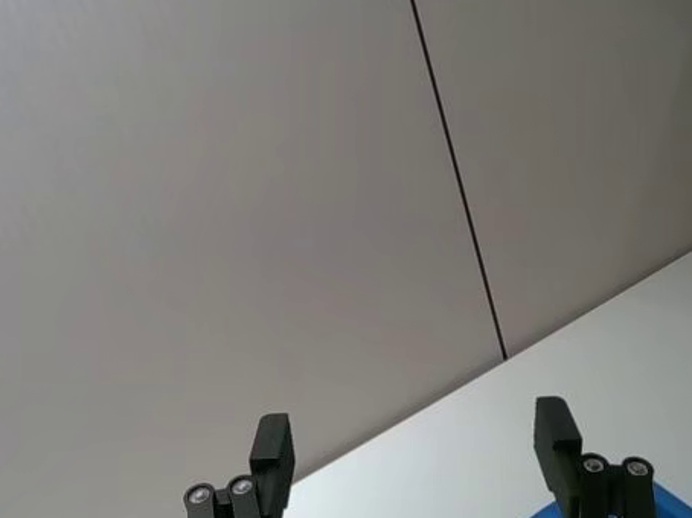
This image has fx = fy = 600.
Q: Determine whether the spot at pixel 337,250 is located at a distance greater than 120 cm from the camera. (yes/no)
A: no
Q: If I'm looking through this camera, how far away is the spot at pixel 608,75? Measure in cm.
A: 58.7 cm
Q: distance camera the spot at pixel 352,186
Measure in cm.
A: 51.0 cm
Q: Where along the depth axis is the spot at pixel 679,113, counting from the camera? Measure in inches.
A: 24.9 in
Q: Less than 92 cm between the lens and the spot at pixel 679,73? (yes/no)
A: yes
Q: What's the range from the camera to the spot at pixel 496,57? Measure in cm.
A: 53.5 cm
